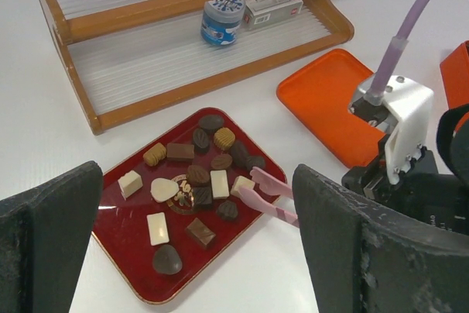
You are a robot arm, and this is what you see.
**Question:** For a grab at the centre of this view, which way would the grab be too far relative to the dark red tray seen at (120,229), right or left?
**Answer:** right

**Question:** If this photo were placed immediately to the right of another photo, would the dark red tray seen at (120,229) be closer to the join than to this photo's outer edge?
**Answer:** yes

